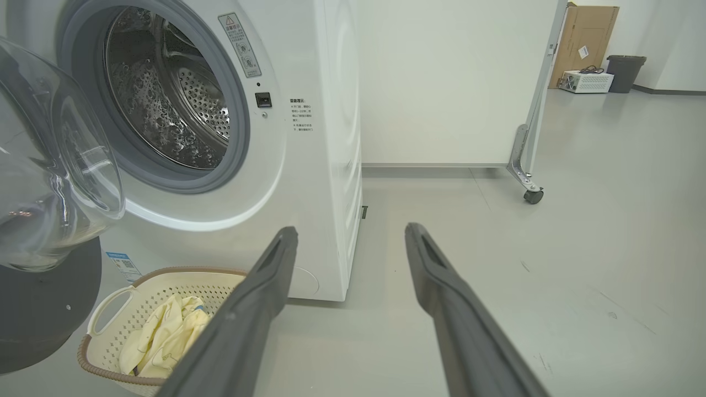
Estimate, in the real 3D scene, the distance from the white washing machine @ (320, 137) to the castor @ (533, 195). Report lengths in mm.
841 mm.

Say how far the basket @ (110, 309) is from the spot at pixel (378, 205). Report lengths in mm.
739 mm.

Depth of the spot at pixel (560, 331) from the viewer in mm?
541 mm.

Is the basket @ (110, 309) nearer to the point the photo was taken from than the white washing machine @ (320, 137)? Return a boolean.
False

Which is further into the scene, the cardboard box @ (587, 42) or the castor @ (533, 195)?
The cardboard box.

need distance the dark bin @ (626, 71) to the cardboard box @ (587, 42)
Report lengths in mm.
415 mm.

Is the gap between the camera and the dark bin @ (626, 71) smaller than 4700 mm? Return a boolean.
True

Judging by depth only, is the spot at pixel (406, 34) nearer to the viewer than the spot at pixel (539, 367)? Return a boolean.
False

